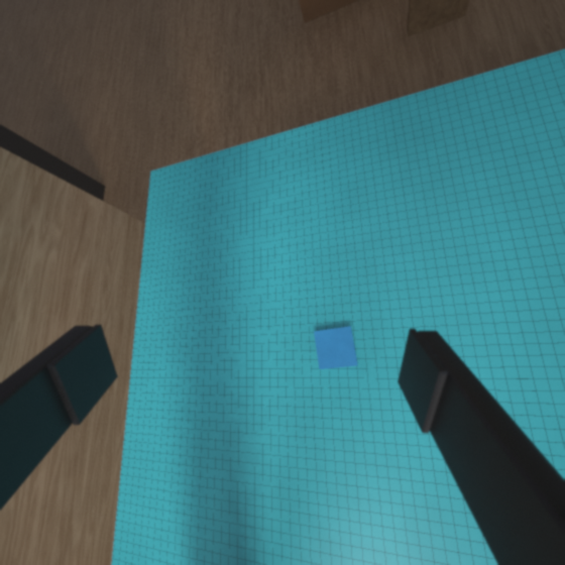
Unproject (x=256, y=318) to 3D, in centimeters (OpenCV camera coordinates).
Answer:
(-3.5, 4.9, 37.2)

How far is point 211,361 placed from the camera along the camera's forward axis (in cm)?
38.0

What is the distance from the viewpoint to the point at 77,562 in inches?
19.57

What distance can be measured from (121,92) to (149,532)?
256.0 centimetres

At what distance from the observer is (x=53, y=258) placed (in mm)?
514

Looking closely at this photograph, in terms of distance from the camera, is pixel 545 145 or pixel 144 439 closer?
pixel 545 145

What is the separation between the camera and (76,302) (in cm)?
54.4

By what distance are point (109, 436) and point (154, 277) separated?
1.283 ft

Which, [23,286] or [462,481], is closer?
[462,481]

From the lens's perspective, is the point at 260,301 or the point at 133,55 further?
the point at 133,55

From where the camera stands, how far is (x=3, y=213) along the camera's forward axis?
1.476ft

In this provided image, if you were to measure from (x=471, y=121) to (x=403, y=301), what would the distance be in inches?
9.36

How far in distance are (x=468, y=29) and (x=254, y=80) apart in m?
1.05

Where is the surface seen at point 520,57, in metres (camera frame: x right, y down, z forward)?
(0.964, -0.915, 1.111)

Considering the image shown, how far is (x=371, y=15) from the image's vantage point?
1400mm

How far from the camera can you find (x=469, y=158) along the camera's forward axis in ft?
1.07

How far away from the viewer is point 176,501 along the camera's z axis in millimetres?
353
